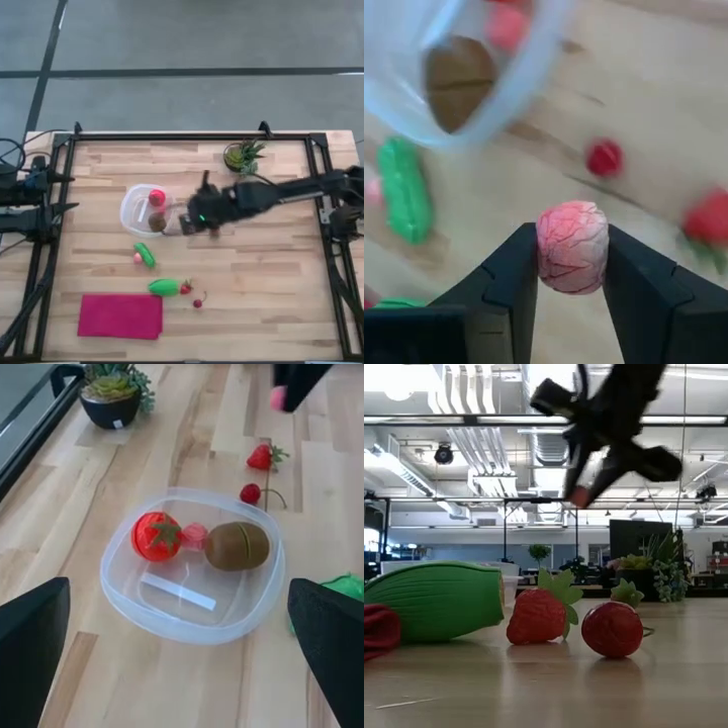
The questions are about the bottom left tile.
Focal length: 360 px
Q: Is the fuzzy brown kiwi near (236, 544) to your left, gripper-wise? Answer yes or no.
A: no
Q: The fuzzy brown kiwi near (236, 544) — how far ahead of the fingertips along the approach axis in mm? Just the number.
A: 243
Q: After a 300 millimetres push forward along its pointing axis, is the end effector still shy of the red tomato-looking ball near (155, 535)? Answer yes or no.
A: no
Q: lateral delta fingertips to the red tomato-looking ball near (155, 535)
Report lengths in mm. Just the number. Count right as positive.
A: -2
